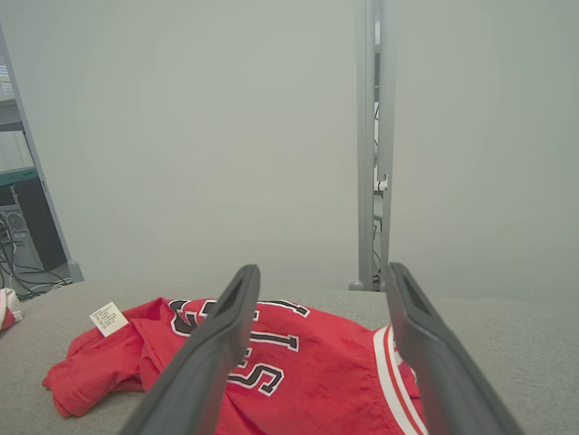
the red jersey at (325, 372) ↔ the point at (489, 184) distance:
562 mm
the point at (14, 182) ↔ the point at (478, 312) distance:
1532 mm
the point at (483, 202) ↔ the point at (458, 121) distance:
171 mm
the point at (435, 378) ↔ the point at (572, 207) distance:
703 mm
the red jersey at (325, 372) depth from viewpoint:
206 mm
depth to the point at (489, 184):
589 mm
